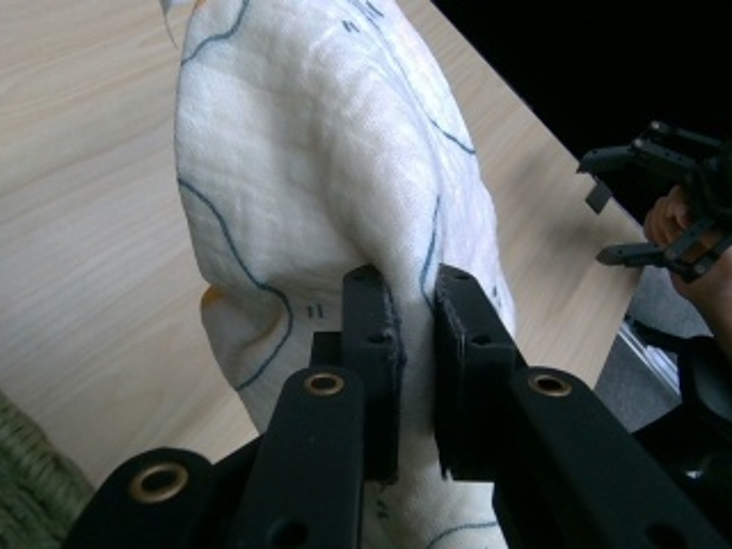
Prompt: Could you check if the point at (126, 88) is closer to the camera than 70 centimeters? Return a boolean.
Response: true

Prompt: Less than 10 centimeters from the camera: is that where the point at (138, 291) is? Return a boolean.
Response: false

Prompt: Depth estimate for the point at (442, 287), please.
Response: about 9.6 centimeters

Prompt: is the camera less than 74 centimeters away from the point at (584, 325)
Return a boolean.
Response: true

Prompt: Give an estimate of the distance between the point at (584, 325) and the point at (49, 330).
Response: about 39.8 centimeters

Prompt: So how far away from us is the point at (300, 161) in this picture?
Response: about 10.5 centimeters

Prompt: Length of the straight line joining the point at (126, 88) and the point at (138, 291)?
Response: about 14.1 centimeters

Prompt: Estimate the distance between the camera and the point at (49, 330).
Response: about 24.7 centimeters

